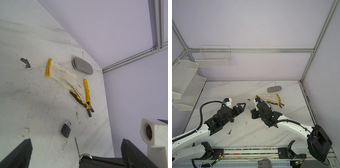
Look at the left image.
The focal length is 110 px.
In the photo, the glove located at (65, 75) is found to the left of the gripper.
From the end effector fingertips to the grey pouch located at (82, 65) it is 17 inches.
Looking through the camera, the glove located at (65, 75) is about 16 inches away.
